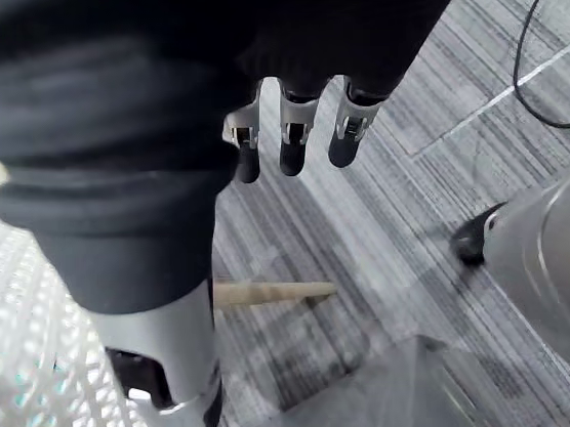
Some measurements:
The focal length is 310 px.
Camera distance of the point at (229,331)?
A) 26.9 inches B) 14.0 inches C) 51.6 inches D) 7.3 inches
=> A) 26.9 inches
I need to know: is the point at (489,398) nearer the camera than the point at (157,345) is?
A) Yes B) No
=> B) No
What's the distance from my viewpoint to the point at (320,380)?
A) 16.0 inches B) 23.1 inches C) 11.0 inches
=> B) 23.1 inches
